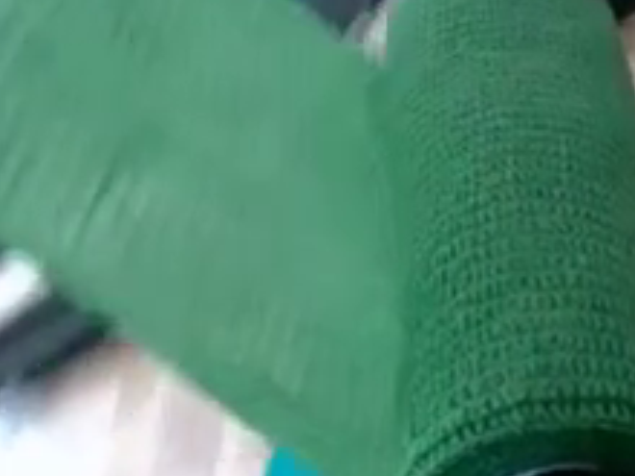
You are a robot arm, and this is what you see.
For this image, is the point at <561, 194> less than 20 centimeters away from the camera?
yes
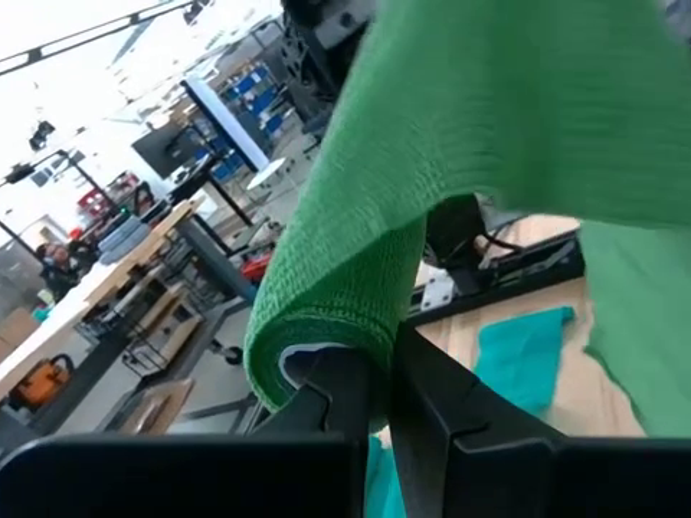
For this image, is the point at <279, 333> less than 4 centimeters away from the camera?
no
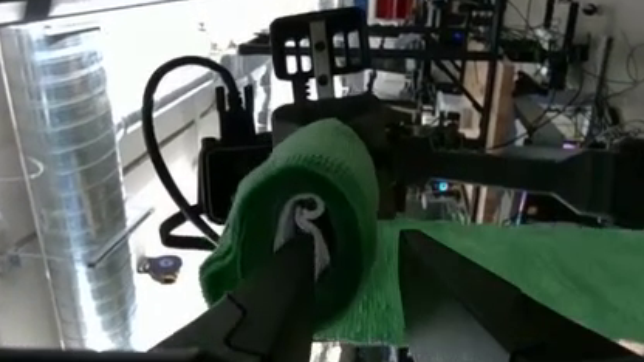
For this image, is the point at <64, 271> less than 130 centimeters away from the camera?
no
